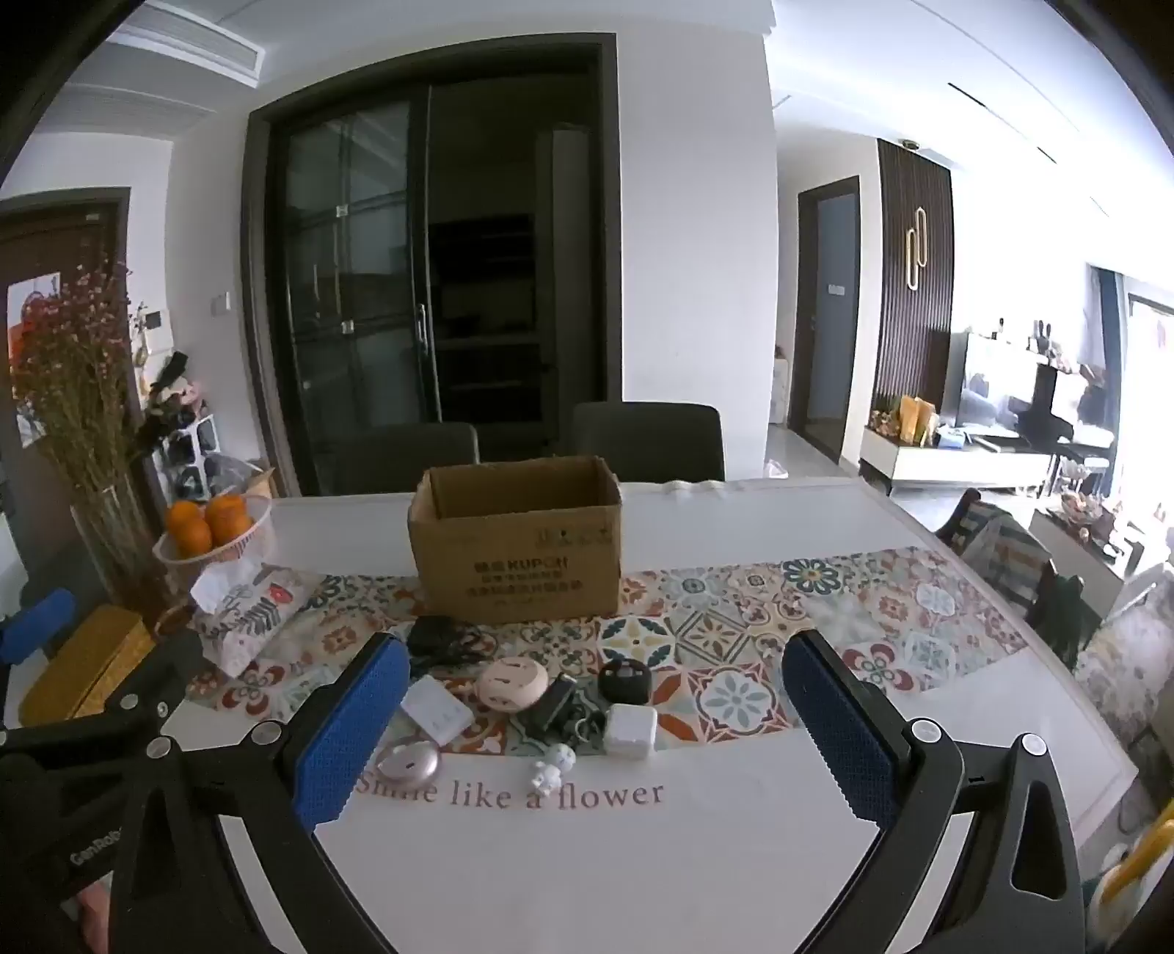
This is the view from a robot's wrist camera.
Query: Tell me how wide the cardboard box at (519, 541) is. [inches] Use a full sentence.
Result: The breadth of the cardboard box at (519, 541) is about 8.9 inches.
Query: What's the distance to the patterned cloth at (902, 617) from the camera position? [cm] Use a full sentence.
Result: Seen from the camera, the patterned cloth at (902, 617) lies at a depth of 49.7 centimeters.
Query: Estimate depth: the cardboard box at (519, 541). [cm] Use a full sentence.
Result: The estimated depth of the cardboard box at (519, 541) from the camera is 47.4 centimeters.
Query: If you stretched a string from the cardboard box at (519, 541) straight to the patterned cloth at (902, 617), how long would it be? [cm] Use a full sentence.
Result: In the real scene, the cardboard box at (519, 541) and the patterned cloth at (902, 617) are separated by 51.1 centimeters, point to point.
